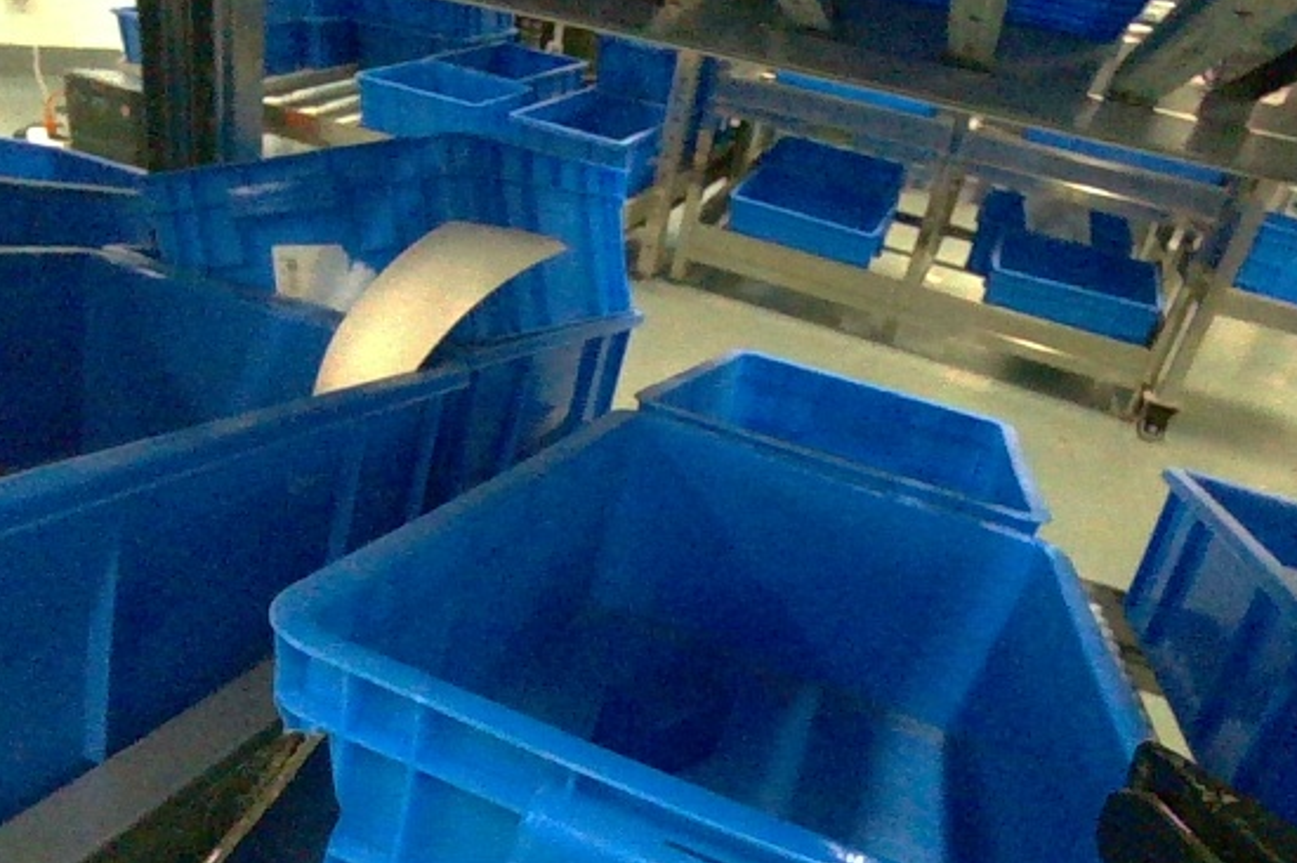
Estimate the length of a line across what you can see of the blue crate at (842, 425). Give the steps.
Physical size ≈ 31.8 cm
Endpoints: (677, 376), (1034, 483)
Apparent size = √((1034 − 677)² + (483 − 376)²) = 373 px
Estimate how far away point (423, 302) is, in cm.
66.6
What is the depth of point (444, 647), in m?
0.458
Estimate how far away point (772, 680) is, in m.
0.692
